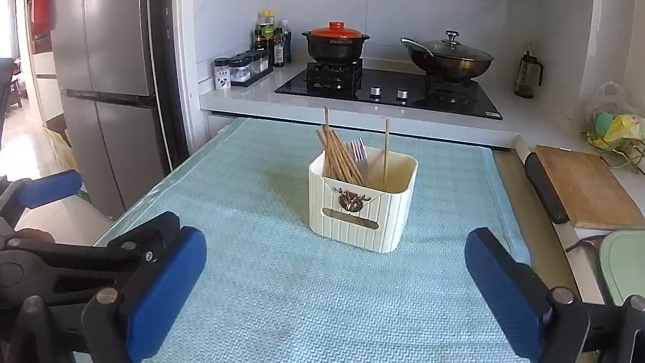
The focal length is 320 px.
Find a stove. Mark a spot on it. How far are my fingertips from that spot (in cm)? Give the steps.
Where the fingertips would meet: at (337, 222), depth: about 12.9 cm
Stove: at (354, 82), depth: about 112.4 cm
Ahead = object depth - fingertip depth = 112.4 - 12.9 = 99.5 cm
Right of the fingertips: about 7.3 cm
Down from the fingertips: about -22.6 cm
Straight-line distance = sqrt(ahead^2 + right^2 + down^2) = sqrt(99.5^2 + 7.3^2 + (-22.6)^2) = 102.3 cm
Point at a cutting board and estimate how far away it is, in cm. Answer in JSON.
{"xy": [593, 197], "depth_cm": 46.7}
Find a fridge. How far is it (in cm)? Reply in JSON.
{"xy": [99, 26], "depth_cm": 92.2}
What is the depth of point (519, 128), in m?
0.820
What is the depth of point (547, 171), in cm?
58.3
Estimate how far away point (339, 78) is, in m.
1.113
